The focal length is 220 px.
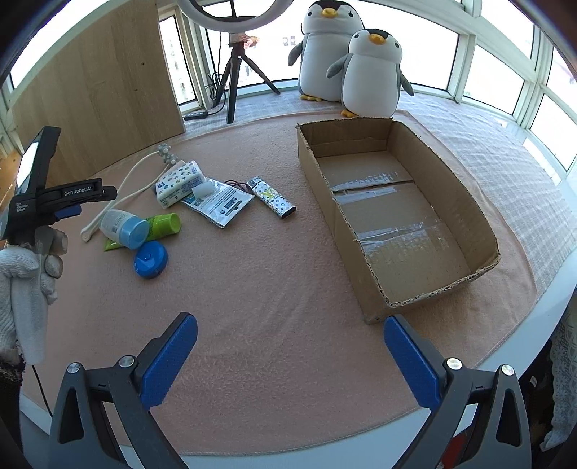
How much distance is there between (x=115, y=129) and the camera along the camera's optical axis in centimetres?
35.2

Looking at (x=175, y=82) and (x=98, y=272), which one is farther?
(x=175, y=82)

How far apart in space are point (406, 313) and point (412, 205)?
0.149m

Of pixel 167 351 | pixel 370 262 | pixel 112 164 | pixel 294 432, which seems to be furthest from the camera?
pixel 112 164

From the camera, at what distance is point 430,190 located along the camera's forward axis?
26.0 centimetres

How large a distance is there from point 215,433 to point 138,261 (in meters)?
0.219

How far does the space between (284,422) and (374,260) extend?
0.187 metres

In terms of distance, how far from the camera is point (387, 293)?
8.24 inches

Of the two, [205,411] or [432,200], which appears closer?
[205,411]

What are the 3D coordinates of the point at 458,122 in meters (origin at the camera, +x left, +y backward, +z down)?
(-0.505, -0.437, -0.384)

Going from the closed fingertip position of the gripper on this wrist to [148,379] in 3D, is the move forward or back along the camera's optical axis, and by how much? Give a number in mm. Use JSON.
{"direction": "back", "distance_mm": 72}

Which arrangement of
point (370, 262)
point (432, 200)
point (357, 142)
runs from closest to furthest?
point (370, 262), point (432, 200), point (357, 142)

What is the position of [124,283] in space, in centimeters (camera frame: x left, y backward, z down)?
(22.2, -23.7, 4.4)

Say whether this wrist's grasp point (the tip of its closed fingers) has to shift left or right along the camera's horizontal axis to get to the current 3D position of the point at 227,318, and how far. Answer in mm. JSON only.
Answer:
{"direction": "left", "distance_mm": 64}

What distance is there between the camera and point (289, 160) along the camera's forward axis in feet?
1.076

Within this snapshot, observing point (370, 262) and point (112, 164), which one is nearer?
point (370, 262)

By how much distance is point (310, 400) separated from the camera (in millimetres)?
167

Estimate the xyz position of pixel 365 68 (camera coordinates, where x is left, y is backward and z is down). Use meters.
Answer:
(-0.141, -0.291, -0.338)

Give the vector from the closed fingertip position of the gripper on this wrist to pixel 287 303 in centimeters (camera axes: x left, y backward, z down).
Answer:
(0.4, -8.7, 1.6)

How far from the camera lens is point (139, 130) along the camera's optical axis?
38.0 centimetres

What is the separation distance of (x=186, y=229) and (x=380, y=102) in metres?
0.414

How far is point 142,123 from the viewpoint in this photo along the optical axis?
1.217 feet

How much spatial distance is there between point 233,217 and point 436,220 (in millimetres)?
267

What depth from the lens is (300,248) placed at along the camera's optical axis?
247mm

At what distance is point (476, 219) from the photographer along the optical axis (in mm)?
192

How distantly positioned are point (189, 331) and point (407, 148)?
0.353 metres

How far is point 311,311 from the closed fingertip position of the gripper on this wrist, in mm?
87
